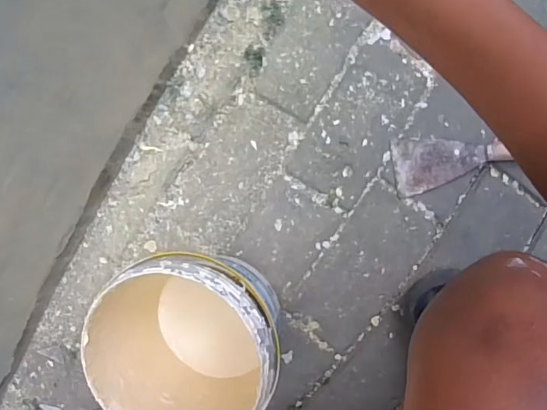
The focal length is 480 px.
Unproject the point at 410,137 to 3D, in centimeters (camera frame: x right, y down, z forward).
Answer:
(16.9, -8.0, 56.8)

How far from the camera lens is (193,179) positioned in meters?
0.629

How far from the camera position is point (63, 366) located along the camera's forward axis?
66.4 centimetres

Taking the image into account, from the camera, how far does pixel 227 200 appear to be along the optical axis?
623 mm

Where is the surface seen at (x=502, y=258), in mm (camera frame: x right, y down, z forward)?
(110, 25, 210)

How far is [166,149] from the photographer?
0.625 m

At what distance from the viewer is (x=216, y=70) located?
606mm

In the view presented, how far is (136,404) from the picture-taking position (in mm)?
504

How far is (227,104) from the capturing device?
611mm

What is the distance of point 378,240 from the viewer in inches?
22.76

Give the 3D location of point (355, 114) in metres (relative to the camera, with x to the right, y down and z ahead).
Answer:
(0.103, -0.110, 0.582)

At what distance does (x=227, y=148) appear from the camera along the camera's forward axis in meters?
0.618
